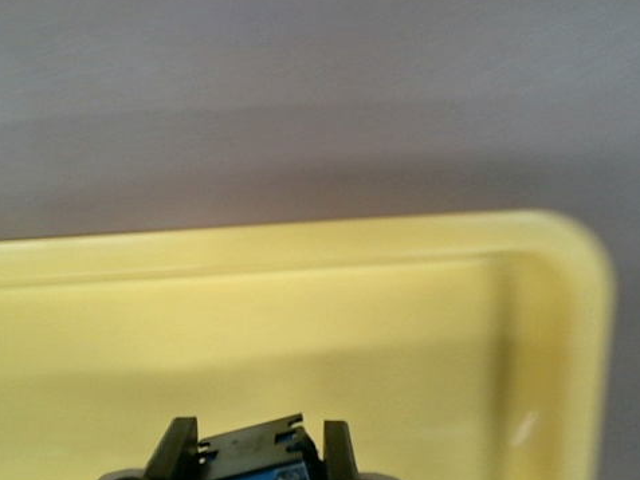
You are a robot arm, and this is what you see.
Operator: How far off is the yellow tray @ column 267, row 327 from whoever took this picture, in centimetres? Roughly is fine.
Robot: 22 centimetres
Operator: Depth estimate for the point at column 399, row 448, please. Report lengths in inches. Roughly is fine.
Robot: 9 inches
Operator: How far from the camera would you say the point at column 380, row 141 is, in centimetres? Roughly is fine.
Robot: 21 centimetres
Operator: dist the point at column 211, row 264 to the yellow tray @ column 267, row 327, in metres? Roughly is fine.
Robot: 0.05 metres
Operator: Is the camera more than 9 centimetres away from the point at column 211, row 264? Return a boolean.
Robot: true
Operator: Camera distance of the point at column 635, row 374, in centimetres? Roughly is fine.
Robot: 24 centimetres
